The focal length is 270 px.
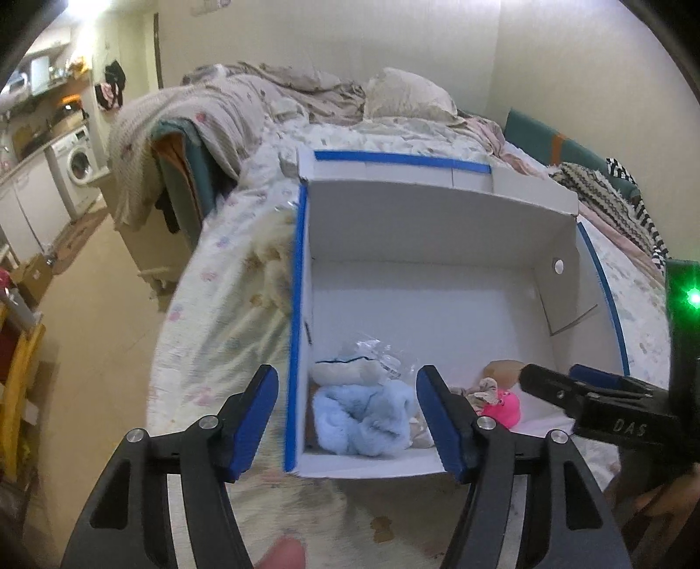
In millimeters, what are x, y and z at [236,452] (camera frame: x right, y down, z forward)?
(-33, 46, 66)

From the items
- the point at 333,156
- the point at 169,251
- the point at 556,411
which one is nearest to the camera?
the point at 556,411

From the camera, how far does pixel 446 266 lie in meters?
0.33

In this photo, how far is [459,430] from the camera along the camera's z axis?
0.237 feet

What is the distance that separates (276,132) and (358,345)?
796 millimetres

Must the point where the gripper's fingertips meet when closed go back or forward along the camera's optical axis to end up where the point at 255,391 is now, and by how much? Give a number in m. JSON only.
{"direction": "back", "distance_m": 0.038}

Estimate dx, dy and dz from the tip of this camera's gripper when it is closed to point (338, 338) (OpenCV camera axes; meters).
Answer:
(-0.009, 0.009, 0.154)

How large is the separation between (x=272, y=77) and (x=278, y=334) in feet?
4.61

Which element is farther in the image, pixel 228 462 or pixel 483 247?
pixel 483 247

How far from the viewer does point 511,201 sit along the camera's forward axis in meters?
0.23

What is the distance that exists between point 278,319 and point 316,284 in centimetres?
6.2

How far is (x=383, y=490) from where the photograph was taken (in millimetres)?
200

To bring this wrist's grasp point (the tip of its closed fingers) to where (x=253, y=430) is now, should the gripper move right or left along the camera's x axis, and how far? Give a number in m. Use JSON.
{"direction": "left", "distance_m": 0.033}

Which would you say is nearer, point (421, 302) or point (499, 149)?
point (421, 302)

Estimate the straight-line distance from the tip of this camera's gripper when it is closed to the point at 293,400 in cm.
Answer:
4.4

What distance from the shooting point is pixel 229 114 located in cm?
43.9

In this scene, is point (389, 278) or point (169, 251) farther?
point (169, 251)

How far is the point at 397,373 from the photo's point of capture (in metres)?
0.27

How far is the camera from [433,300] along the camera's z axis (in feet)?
1.01

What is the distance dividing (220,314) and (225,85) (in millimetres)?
672

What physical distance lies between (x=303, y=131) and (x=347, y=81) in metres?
0.66

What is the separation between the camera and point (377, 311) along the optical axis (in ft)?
0.98

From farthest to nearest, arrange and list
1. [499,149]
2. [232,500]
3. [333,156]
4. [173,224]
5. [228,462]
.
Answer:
[499,149] > [173,224] > [333,156] > [232,500] > [228,462]

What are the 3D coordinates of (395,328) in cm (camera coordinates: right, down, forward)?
(5.3, 3.3, 29.2)

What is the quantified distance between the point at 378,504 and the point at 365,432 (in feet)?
0.28

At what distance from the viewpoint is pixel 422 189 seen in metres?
0.23

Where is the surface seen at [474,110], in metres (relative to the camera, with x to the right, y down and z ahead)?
(0.865, -1.277, 1.359)
